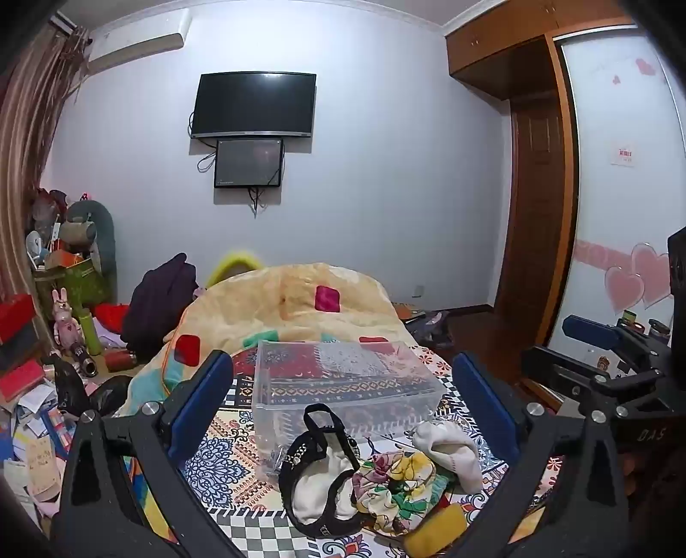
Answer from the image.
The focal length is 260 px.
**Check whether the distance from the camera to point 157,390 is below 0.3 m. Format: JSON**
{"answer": false}

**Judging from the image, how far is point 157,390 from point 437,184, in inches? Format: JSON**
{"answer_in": 77.8}

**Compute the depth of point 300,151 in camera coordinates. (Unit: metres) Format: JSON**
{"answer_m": 1.464}

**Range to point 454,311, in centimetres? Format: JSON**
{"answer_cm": 215.1}

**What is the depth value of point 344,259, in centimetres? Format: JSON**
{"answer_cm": 175.0}

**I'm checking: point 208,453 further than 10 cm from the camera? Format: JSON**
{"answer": true}

